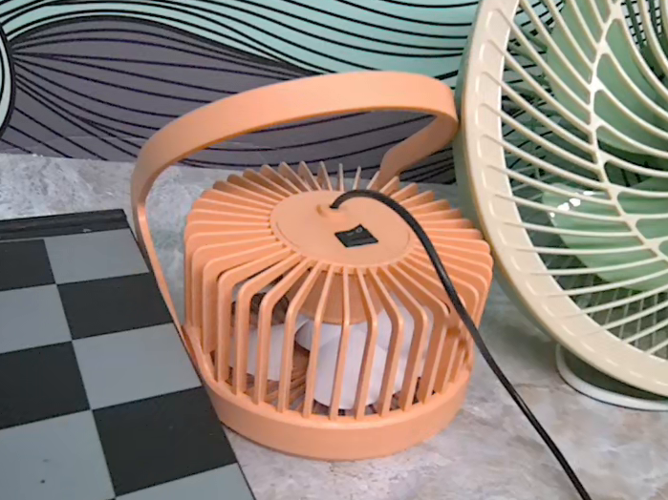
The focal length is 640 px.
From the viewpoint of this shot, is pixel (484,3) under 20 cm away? No.
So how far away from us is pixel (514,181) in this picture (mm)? Around 272 mm.
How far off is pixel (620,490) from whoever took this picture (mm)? Approximately 240 mm.
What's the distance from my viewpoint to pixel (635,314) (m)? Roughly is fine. Somewhere near 0.27 m.
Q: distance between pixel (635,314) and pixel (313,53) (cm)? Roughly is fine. Approximately 29 cm.
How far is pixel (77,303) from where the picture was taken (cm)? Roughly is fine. 24 cm, roughly.
